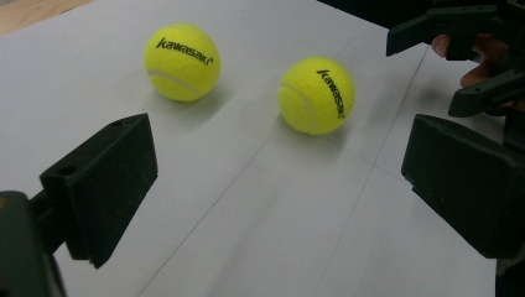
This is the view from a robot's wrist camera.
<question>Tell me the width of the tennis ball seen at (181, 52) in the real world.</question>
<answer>Approx. 6.2 centimetres</answer>
